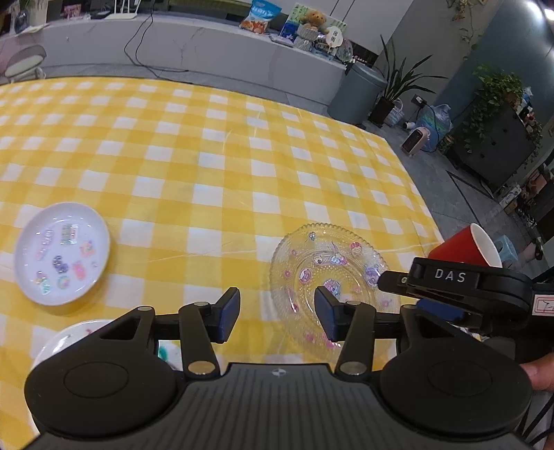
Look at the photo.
closer: the small white plate located at 62,253 or the surface at 430,241:
the small white plate located at 62,253
larger camera distance the larger white patterned plate located at 69,338 or the surface at 183,228:
the surface at 183,228
nearest to cam (the surface at 96,301|the surface at 336,44):
the surface at 96,301
d(the surface at 183,228, the surface at 382,126):
1958 mm
depth at the surface at 382,179:
416 mm
the small white plate located at 62,253–the larger white patterned plate located at 69,338 distance:
75 mm
